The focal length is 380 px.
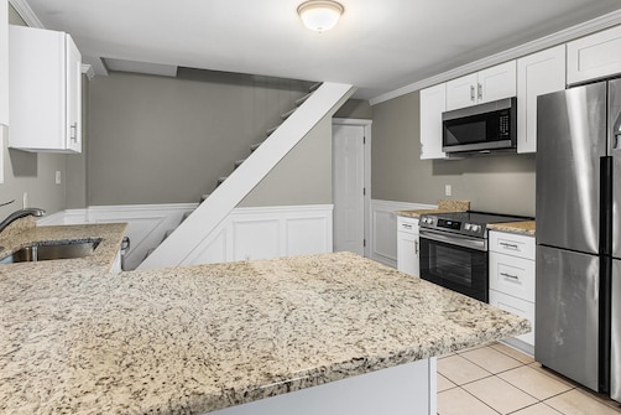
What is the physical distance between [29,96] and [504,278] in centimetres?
336

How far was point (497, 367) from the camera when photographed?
270cm

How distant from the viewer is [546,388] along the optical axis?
2411 mm

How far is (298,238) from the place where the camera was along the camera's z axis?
174 inches

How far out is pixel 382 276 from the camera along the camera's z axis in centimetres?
122

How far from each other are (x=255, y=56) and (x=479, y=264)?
2630 millimetres

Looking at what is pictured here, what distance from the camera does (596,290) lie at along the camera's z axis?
222cm

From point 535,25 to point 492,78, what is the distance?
49cm

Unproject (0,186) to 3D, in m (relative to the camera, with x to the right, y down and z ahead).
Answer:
(-1.77, -0.12, 2.18)

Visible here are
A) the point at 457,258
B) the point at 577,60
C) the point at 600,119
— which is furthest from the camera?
the point at 457,258

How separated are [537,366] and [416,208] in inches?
90.7

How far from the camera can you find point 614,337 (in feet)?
7.08

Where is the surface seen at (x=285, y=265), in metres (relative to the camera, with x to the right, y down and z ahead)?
(-0.09, 0.20, 1.37)

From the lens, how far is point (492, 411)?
220 centimetres

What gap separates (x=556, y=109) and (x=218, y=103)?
11.7ft

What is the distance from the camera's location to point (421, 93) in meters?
4.00

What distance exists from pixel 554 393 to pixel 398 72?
313cm

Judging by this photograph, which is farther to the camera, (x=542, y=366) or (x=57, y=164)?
(x=57, y=164)

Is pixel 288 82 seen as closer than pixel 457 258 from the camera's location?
No

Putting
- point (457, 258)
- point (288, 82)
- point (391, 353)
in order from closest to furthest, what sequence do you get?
point (391, 353) < point (457, 258) < point (288, 82)

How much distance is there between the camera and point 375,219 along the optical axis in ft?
18.3

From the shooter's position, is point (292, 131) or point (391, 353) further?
point (292, 131)

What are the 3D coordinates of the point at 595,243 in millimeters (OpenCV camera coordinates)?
(1627, 200, 2208)
